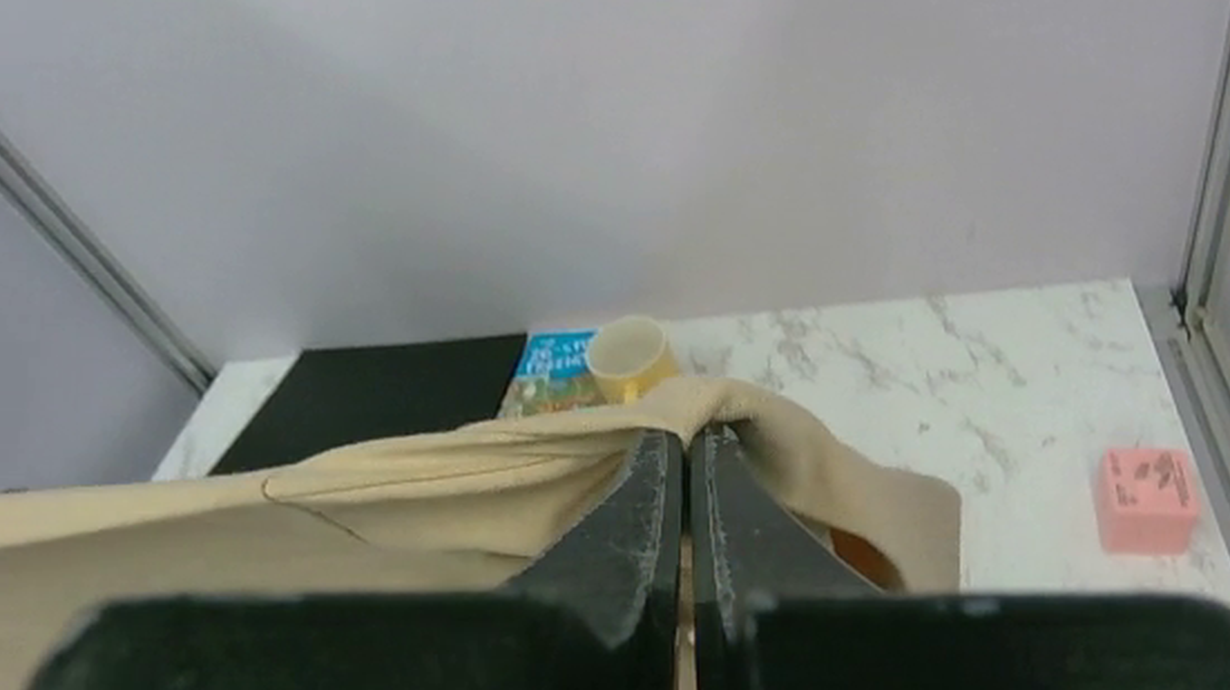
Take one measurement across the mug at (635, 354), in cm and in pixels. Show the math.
Real size ≈ 7.7 cm
Opposite edges: (594, 375), (666, 339)
Apparent size = sqrt((666 - 594)^2 + (375 - 339)^2) = 80 px
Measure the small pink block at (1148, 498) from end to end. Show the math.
Real size ≈ 8.0 cm
Opposite edges: (1148, 449), (1148, 552)
Apparent size = 552 - 449 = 103 px
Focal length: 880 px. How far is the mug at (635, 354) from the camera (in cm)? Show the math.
Distance = focal length * real size / apparent size = 880 * 7.7 / 80 = 84.7 cm
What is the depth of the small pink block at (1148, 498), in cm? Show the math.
Distance = focal length * real size / apparent size = 880 * 8.0 / 103 = 68.3 cm
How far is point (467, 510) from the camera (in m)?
0.166
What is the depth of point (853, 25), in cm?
73.5
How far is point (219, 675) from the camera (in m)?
0.032
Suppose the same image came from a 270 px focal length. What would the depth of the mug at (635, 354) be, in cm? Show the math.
Distance = focal length * real size / apparent size = 270 * 7.7 / 80 = 26.0 cm
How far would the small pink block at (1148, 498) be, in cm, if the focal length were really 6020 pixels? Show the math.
Distance = focal length * real size / apparent size = 6020 * 8.0 / 103 = 467.6 cm
